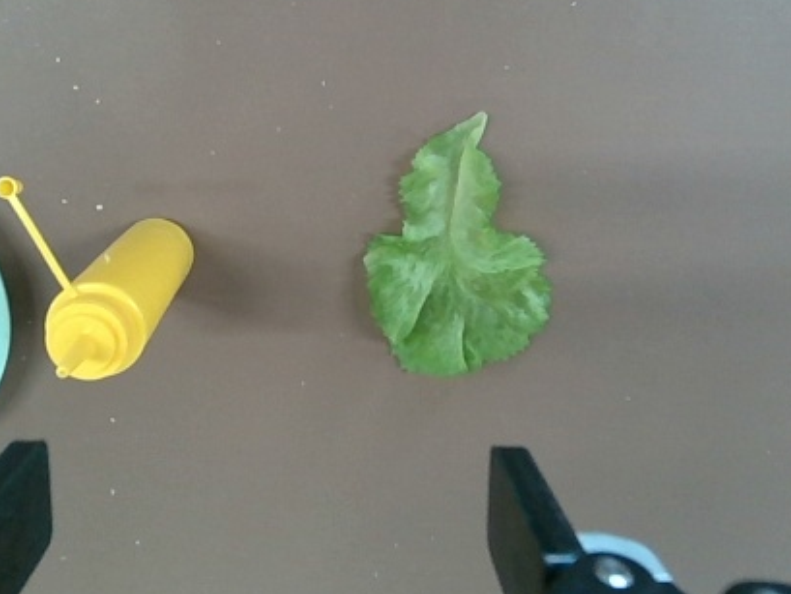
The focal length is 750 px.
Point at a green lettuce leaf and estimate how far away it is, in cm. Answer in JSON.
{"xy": [461, 293], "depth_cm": 48.0}
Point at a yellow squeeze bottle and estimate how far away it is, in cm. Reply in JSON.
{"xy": [103, 314], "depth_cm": 33.9}
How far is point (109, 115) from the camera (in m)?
0.471
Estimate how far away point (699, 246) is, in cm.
48.7
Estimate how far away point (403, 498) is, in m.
0.521
